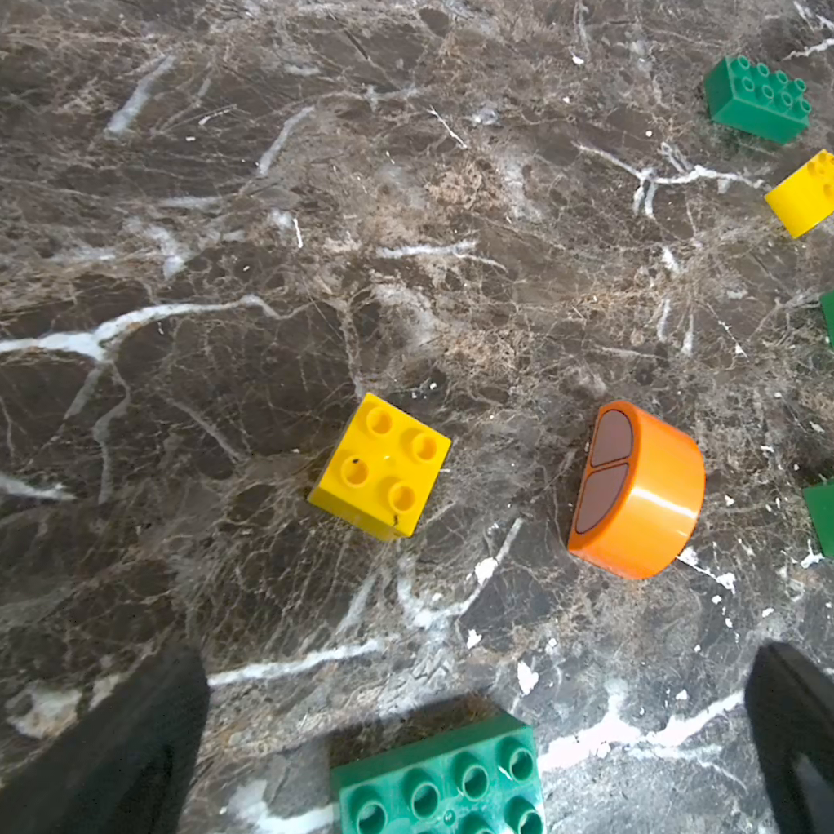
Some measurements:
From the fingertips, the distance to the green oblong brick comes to 10.0 cm.
